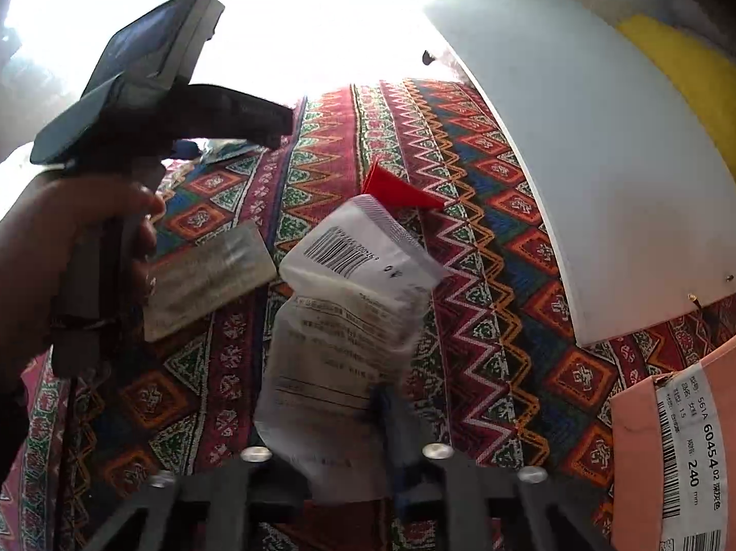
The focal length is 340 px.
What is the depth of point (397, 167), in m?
0.23
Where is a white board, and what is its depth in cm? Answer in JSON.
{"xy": [584, 173], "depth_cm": 16.8}
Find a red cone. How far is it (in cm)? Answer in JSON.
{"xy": [394, 188], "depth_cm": 20.5}
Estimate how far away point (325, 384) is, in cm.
9.7
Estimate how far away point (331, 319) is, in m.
0.10
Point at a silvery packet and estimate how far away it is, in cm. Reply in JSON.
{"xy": [205, 280], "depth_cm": 19.2}
